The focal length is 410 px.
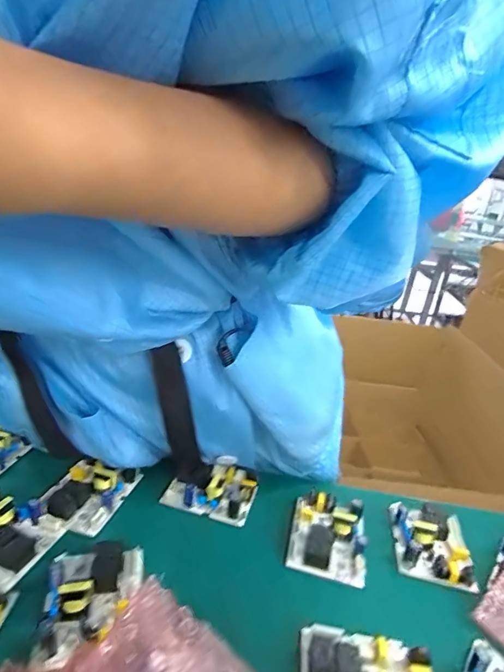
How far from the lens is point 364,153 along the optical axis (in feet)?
0.567

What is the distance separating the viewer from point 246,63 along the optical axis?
5.53 inches

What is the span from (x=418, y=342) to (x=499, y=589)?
852 millimetres

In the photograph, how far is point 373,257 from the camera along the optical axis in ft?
0.725

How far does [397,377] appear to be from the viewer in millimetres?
1117

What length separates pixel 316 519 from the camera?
38.8 centimetres

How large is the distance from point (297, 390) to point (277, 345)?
0.046 metres

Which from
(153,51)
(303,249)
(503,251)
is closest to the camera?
(153,51)

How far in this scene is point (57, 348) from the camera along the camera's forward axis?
32.0 cm

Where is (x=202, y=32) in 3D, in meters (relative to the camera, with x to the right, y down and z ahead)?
(-0.017, -0.105, 0.143)

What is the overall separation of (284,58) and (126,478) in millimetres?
370

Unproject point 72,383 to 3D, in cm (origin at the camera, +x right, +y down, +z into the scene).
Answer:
(-14.2, 3.8, 32.8)

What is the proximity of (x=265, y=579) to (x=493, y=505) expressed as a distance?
0.239 metres

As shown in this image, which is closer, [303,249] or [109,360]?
[303,249]

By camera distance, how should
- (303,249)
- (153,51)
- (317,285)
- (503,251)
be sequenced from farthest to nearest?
(503,251) → (317,285) → (303,249) → (153,51)

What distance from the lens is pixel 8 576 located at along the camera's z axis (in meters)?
0.293

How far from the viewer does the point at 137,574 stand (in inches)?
12.16

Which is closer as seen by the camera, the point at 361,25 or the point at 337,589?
the point at 361,25

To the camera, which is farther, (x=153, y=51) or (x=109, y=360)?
(x=109, y=360)

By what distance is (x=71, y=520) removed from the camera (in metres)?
0.347

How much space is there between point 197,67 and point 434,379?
3.332 feet

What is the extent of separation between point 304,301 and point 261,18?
0.446 feet

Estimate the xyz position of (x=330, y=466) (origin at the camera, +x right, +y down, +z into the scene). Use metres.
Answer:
(0.083, 0.137, 0.435)
